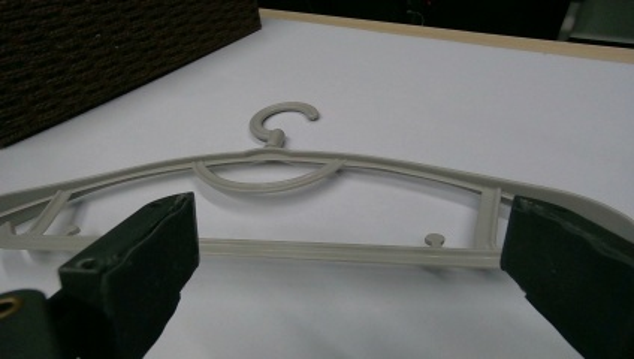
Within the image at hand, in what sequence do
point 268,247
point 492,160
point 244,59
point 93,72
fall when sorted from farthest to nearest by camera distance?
point 244,59 → point 93,72 → point 492,160 → point 268,247

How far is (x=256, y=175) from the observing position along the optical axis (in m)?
0.254

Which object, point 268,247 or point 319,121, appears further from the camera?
point 319,121

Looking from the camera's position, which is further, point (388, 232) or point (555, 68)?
point (555, 68)

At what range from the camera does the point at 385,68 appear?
366 millimetres

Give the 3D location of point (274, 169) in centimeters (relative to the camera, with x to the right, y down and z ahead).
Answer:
(-3.3, -0.7, 25.7)

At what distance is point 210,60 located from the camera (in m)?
0.445

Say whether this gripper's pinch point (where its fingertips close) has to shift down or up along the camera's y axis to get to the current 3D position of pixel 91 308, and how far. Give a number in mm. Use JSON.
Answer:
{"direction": "down", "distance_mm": 17}

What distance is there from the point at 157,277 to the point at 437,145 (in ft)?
0.762

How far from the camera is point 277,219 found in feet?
0.721

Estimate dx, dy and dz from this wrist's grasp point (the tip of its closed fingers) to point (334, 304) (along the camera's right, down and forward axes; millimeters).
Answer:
(1, 60, 59)

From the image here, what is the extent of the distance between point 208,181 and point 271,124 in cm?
8.9

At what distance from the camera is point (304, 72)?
0.383 metres

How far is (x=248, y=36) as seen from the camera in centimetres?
49.9

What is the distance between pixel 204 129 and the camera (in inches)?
12.42

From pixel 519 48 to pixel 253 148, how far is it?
322 millimetres

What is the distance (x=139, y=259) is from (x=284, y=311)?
12.2 centimetres

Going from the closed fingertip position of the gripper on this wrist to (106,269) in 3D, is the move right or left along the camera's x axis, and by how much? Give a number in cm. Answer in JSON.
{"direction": "left", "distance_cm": 4.6}

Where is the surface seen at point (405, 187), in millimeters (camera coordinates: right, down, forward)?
(62, 6, 227)

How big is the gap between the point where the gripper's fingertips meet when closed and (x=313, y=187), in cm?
12.6

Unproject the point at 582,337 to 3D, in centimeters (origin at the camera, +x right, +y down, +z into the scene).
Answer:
(5.5, 3.3, 6.7)

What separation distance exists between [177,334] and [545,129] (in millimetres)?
294

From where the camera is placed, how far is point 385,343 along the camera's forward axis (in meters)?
0.154

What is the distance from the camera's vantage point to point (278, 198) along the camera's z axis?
0.235 metres

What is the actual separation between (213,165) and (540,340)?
233mm

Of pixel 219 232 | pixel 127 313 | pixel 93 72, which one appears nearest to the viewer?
pixel 127 313

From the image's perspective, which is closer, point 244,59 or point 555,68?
point 555,68
